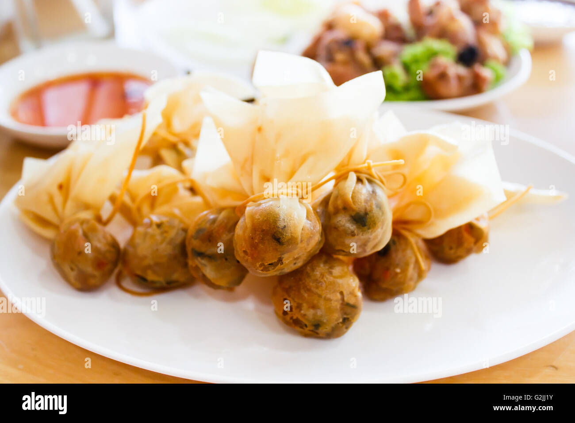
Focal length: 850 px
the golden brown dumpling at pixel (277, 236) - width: 3.3 centimetres.
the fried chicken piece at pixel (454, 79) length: 4.0 centimetres.
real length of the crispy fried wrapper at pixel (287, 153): 8.3 centimetres.
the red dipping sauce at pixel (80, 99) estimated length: 8.0 centimetres.
